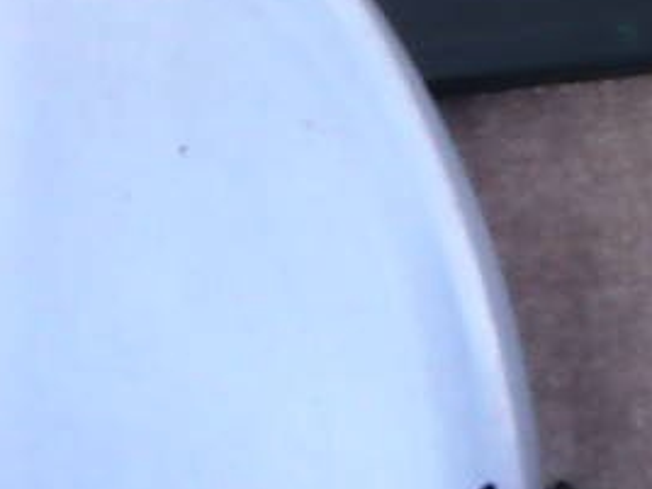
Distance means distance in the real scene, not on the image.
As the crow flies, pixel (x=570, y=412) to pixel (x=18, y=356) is 10.8 centimeters.
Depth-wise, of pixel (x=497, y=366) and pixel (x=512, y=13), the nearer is pixel (x=497, y=366).
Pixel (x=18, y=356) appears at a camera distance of 19.7 centimeters.
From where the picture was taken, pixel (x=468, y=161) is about 25.8 centimeters away.
